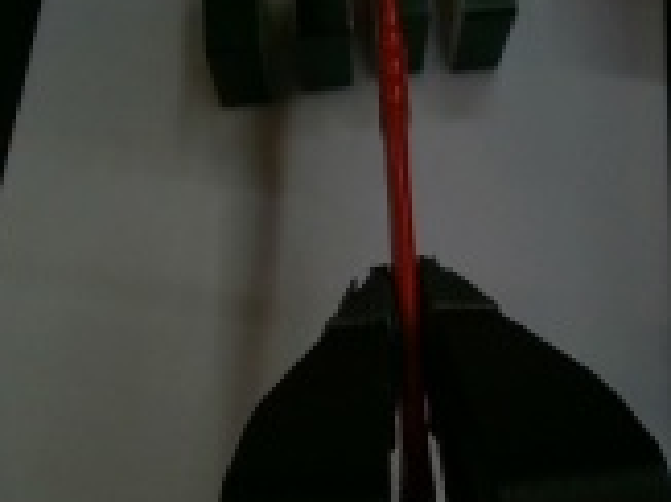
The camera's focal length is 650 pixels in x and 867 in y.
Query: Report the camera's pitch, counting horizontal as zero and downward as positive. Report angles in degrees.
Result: 75 degrees
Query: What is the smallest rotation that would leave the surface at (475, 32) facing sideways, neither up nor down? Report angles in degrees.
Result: 1 degree
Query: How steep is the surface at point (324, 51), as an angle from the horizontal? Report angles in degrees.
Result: 89 degrees
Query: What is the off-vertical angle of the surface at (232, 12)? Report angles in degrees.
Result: 87 degrees
